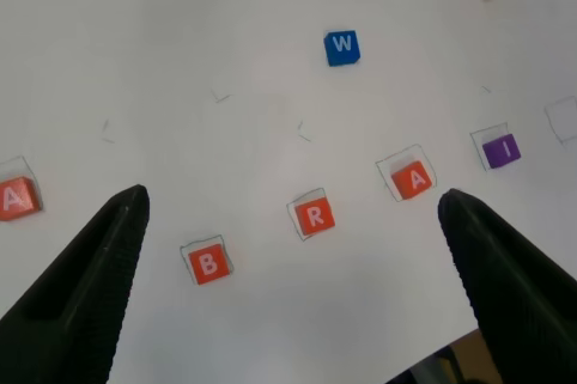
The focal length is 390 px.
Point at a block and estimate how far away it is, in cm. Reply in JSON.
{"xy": [13, 199], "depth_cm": 31.4}
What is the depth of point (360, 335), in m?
0.39
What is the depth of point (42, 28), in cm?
34.3
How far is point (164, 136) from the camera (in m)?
0.36
